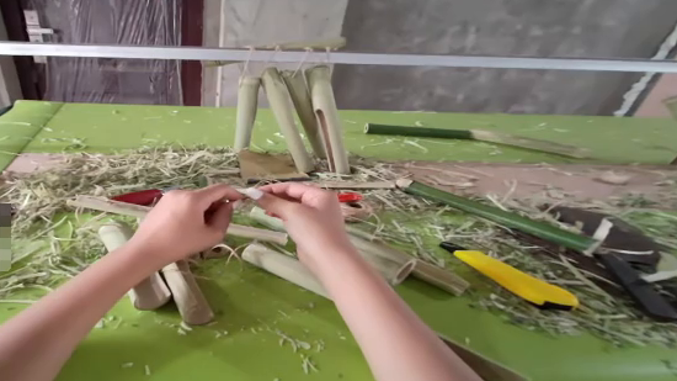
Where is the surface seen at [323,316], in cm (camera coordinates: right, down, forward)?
(-1.6, 15.4, 37.4)

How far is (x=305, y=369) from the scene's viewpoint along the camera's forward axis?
1.015ft

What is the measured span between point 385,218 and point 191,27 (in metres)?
1.785

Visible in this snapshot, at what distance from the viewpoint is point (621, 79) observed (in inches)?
132.84

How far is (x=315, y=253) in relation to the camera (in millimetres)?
332

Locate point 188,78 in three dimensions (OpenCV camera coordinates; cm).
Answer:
(-73.5, -75.5, 184.8)

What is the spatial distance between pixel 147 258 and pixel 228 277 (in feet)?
0.428

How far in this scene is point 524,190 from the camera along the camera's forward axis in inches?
33.23

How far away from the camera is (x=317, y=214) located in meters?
0.343

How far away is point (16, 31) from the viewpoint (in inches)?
59.67

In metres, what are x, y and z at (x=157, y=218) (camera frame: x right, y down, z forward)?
(-0.147, 0.032, 0.300)

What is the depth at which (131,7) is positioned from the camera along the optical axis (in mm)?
1697

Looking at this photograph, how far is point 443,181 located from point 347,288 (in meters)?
0.560

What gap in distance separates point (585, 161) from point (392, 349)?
984 mm

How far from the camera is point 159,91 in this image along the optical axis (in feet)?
6.450

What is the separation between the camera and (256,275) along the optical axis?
1.354 ft
